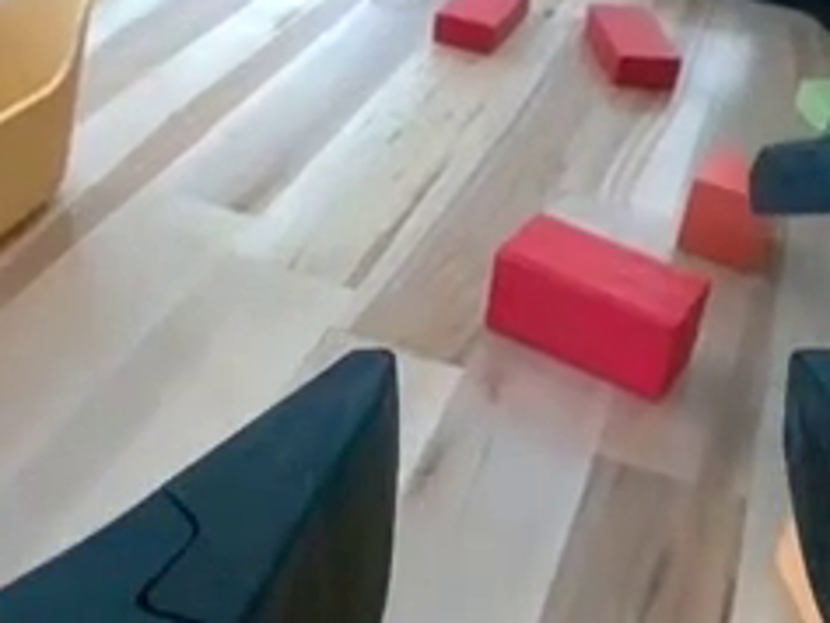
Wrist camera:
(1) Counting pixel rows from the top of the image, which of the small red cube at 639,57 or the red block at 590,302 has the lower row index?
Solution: The small red cube
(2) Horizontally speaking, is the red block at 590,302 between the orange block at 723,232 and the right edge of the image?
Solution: No
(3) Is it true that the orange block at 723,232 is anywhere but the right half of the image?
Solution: No
